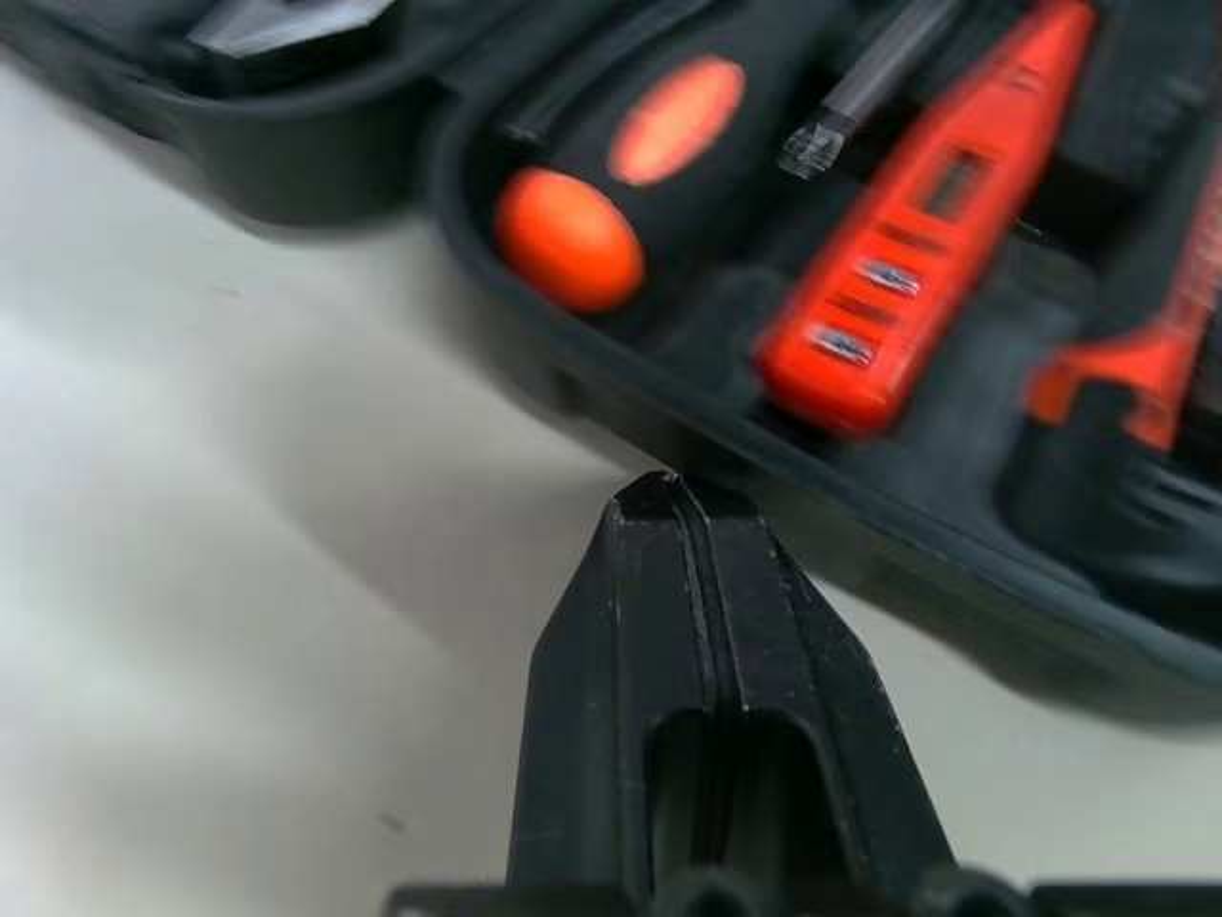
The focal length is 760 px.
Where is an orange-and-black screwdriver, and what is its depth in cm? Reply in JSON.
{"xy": [842, 358], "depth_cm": 9.0}
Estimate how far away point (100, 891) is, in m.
0.078
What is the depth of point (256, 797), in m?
0.084
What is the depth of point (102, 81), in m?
0.107
